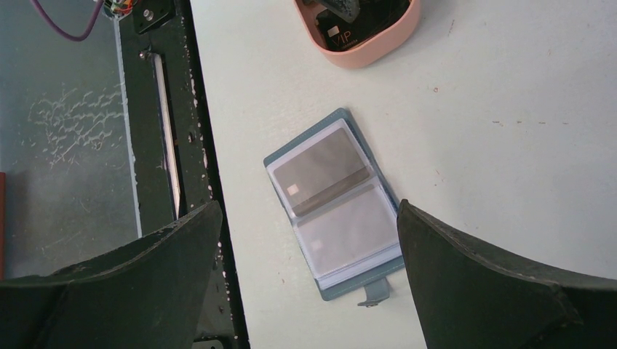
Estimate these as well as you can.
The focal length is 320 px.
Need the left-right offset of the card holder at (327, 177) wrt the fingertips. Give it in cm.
right by 1.7
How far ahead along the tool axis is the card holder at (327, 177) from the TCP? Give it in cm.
10.7
